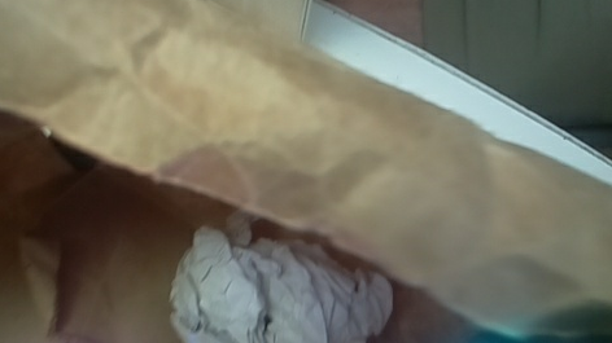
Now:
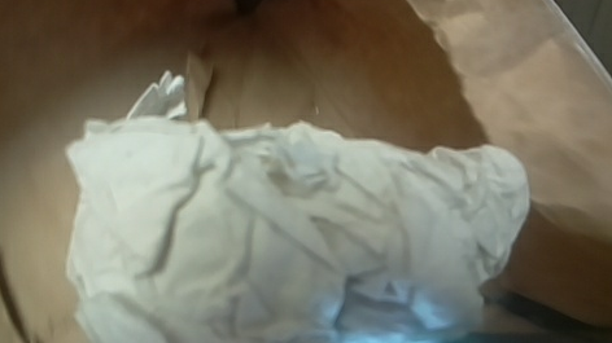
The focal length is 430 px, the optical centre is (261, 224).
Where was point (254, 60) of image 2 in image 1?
[109, 221]
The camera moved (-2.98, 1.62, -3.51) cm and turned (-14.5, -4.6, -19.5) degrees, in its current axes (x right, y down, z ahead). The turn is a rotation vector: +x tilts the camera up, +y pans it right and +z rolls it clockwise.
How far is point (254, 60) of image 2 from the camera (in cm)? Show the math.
In image 1: (109, 221)
Lens distortion: small
Without the rotation = (109, 221) rotated by (14.5, 4.6, 19.5) degrees = (169, 66)
Parallax in x = 169 − 254 = -85 px
Pixels from centre = 169 − 261 = -92 px
Depth = (focal length × move right − pixels from centre × move ahead) ÷ parallax = (430 × (-2.98) − (-92) × (-3.51)) ÷ (-85) = (-1281.4 − 322.92) ÷ (-85) = -1604.32 ÷ (-85) = 18.9 cm
